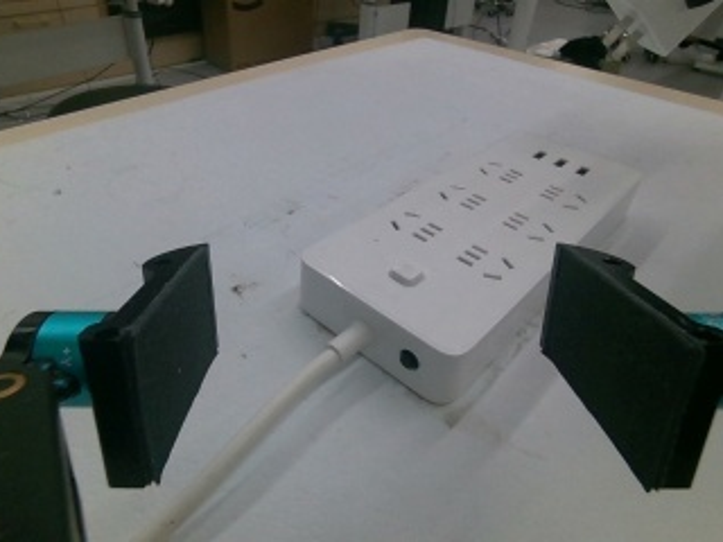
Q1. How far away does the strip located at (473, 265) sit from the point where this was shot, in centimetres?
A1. Roughly 22.0 cm.

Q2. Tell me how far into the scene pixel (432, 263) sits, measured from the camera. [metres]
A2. It's about 0.218 m away.

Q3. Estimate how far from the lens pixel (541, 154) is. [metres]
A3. It's roughly 0.326 m from the lens.

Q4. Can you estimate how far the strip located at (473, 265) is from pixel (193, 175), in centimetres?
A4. Estimated: 20.7 cm.

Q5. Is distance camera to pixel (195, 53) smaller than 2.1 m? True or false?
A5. False

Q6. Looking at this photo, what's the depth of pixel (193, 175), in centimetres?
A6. Around 32.8 cm.

